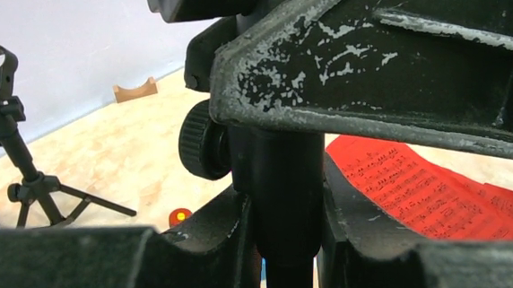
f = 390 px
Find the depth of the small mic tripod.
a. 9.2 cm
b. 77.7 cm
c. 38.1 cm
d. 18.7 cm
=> c. 38.1 cm
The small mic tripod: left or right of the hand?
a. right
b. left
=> b. left
